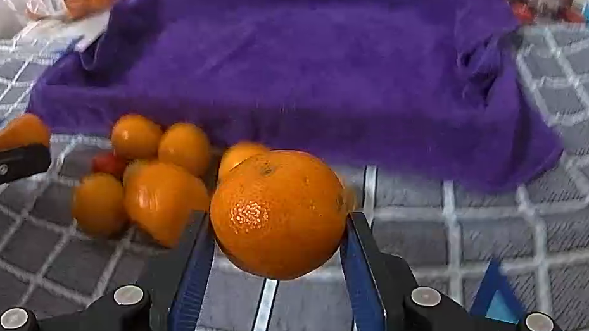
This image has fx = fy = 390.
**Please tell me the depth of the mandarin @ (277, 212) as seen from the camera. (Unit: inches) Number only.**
4.1

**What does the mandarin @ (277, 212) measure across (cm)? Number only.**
3.9

